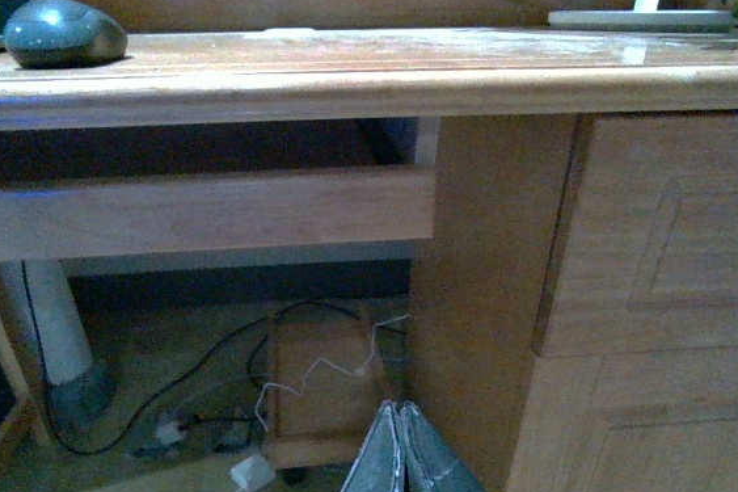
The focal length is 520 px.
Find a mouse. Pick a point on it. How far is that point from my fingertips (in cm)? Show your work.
Where the fingertips would meet: pixel (392, 423), depth ≈ 10.0 cm
Mouse: pixel (64, 33), depth ≈ 33.3 cm
Forward = object depth - fingertip depth = 33.3 - 10.0 = 23.3 cm
Right of the fingertips ≈ -19.3 cm
Down from the fingertips ≈ -19.8 cm
Distance = √(forward² + right² + down²) = √(23.3² + (-19.3)² + (-19.8)²) = 36.2 cm
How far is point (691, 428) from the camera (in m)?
0.513
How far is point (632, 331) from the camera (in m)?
0.436
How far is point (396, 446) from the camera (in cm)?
8.5
